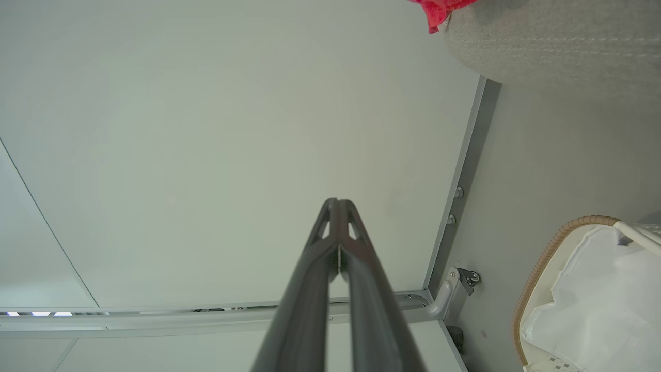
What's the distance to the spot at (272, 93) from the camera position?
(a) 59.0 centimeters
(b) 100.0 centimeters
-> a
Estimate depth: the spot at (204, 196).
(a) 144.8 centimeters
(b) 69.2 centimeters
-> b
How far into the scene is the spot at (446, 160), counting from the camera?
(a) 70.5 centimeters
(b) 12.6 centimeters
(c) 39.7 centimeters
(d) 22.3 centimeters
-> a
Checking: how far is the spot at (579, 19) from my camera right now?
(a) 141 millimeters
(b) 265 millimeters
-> a
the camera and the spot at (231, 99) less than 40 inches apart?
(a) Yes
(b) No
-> a
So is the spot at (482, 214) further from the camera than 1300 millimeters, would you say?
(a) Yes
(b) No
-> b
